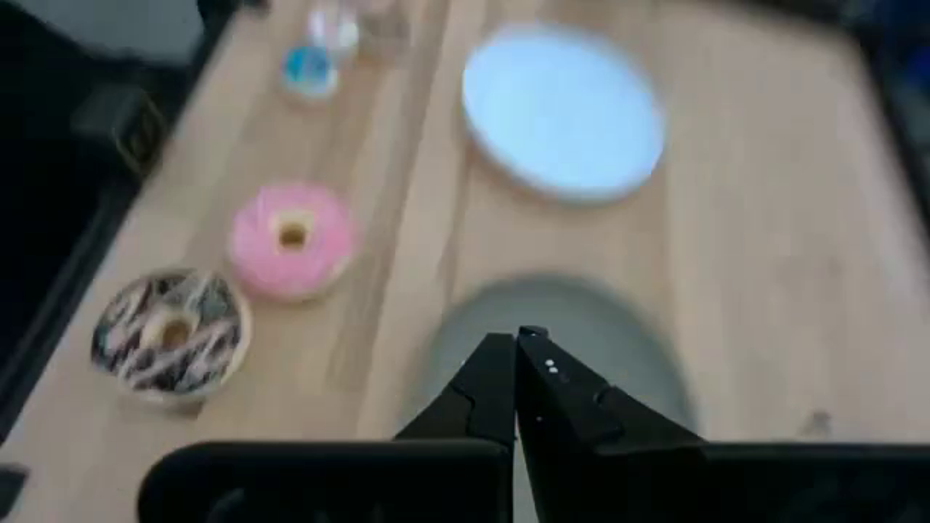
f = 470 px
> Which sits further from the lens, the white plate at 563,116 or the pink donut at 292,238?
The white plate
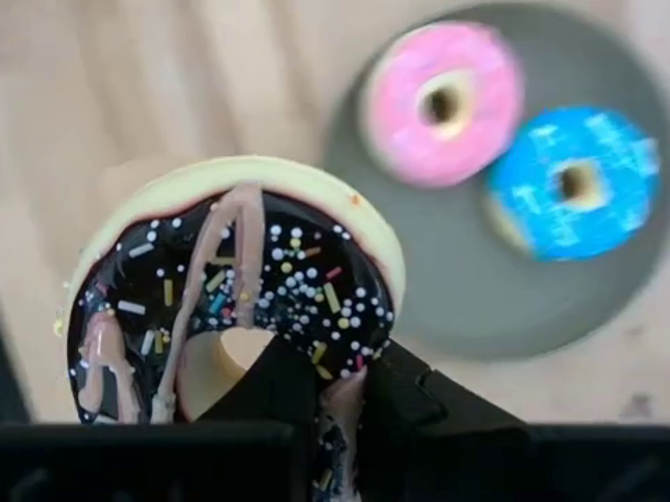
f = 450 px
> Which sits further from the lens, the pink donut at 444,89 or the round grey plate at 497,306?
The round grey plate
